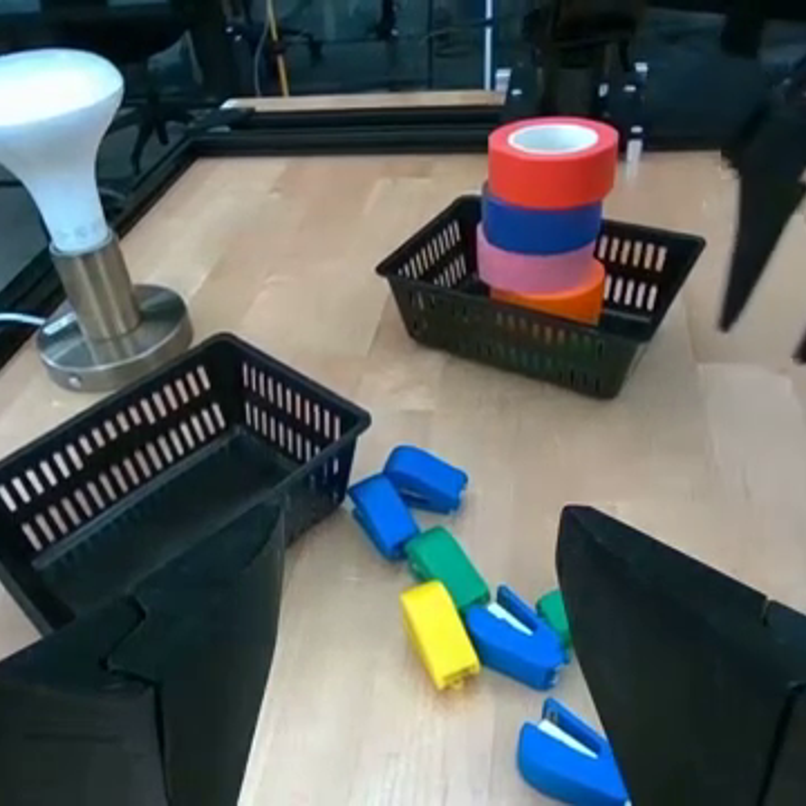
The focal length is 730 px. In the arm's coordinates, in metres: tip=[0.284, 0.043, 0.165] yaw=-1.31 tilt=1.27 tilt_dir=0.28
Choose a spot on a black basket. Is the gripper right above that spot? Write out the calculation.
Black basket: pixel (572, 354)
Spot straight below the gripper: below the image
Error right in the image: about 0.095 m
Error up in the image: about 0.249 m
Image right, in the arm's axes = (cos(yaw), sin(yaw)) = (cos(-1.31), sin(-1.31)) = (0.258, -0.966)
Image up, in the arm's axes = (-sin(yaw), cos(yaw)) = (0.966, 0.258)
Move = error right * image right + error up * image up = 0.095 * (0.258, -0.966) + 0.249 * (0.966, 0.258) = (0.265, -0.028) m
Target = tip + move = (0.284, 0.043) + (0.265, -0.028) = (0.549, 0.015) m
Distance to move = sqrt(0.265^2 + (-0.028)^2) = 0.266 m
Lined up (within 0.02 m)? 0.266 >= 0.02, so no
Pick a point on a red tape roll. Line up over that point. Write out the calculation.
Red tape roll: pixel (551, 153)
Spot straight below the gripper: below the image
Error right in the image: about 0.082 m
Error up in the image: about 0.274 m
Image right, in the arm's axes = (cos(yaw), sin(yaw)) = (cos(-1.31), sin(-1.31)) = (0.258, -0.966)
Image up, in the arm's axes = (-sin(yaw), cos(yaw)) = (0.966, 0.258)
Move = error right * image right + error up * image up = 0.082 * (0.258, -0.966) + 0.274 * (0.966, 0.258) = (0.286, -0.009) m
Target = tip + move = (0.284, 0.043) + (0.286, -0.009) = (0.570, 0.034) m
Distance to move = sqrt(0.286^2 + (-0.009)^2) = 0.286 m
Lined up to begin with (within 0.02 m)? 0.286 >= 0.02, so no
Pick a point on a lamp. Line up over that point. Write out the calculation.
Lamp: pixel (27, 104)
Spot straight below the gripper: below the image
Error right in the image: about -0.173 m
Error up in the image: about 0.305 m
Image right, in the arm's axes = (cos(yaw), sin(yaw)) = (cos(-1.31), sin(-1.31)) = (0.258, -0.966)
Image up, in the arm's axes = (-sin(yaw), cos(yaw)) = (0.966, 0.258)
Move = error right * image right + error up * image up = -0.173 * (0.258, -0.966) + 0.305 * (0.966, 0.258) = (0.250, 0.246) m
Target = tip + move = (0.284, 0.043) + (0.250, 0.246) = (0.534, 0.289) m
Distance to move = sqrt(0.250^2 + 0.246^2) = 0.351 m
Lined up to begin with (within 0.02 m)? 0.351 >= 0.02, so no
